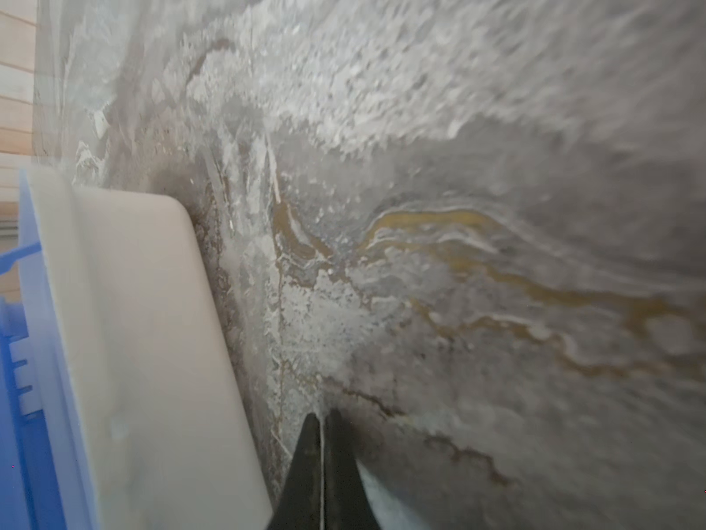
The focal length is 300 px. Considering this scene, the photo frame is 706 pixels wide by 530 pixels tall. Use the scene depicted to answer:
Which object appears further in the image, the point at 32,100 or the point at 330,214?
the point at 32,100

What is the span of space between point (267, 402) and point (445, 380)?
0.078m

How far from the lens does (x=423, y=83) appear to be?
6.8 cm

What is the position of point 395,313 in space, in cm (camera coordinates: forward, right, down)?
(8.0, 1.0, 1.2)

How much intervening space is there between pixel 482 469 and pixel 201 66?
0.524ft

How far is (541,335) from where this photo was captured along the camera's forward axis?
6.3 centimetres

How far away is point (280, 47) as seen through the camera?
0.091 meters

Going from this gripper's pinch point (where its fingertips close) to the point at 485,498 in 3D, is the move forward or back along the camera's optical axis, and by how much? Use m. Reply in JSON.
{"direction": "back", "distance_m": 0.021}

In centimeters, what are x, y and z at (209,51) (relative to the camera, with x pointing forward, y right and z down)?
(11.2, -5.8, -8.1)

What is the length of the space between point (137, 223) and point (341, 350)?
92mm

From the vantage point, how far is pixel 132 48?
153mm

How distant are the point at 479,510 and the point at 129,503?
0.094 meters

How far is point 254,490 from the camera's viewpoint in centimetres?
11.3

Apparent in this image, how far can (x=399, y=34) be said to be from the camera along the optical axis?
7.0 centimetres

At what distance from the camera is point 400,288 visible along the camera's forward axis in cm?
7.9

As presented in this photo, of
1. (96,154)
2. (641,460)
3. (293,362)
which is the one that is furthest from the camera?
(96,154)

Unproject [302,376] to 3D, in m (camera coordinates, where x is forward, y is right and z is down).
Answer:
(0.105, -0.019, 0.038)

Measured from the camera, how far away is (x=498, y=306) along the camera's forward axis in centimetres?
6.6

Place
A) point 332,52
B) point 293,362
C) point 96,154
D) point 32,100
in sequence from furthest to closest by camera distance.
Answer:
point 32,100 → point 96,154 → point 293,362 → point 332,52

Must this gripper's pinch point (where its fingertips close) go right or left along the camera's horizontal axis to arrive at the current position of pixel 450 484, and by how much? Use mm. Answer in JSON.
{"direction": "right", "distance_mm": 37}

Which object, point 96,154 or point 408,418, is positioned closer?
point 408,418

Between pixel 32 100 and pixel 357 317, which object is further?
pixel 32 100

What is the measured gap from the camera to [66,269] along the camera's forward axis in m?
0.081

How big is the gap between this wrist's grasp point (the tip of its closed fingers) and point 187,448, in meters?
0.045

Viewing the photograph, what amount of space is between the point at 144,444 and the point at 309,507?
0.062m

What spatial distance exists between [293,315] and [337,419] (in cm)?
3.5

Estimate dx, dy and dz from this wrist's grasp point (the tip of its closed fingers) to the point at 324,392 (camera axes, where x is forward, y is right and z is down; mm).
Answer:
(6, 3, -9)
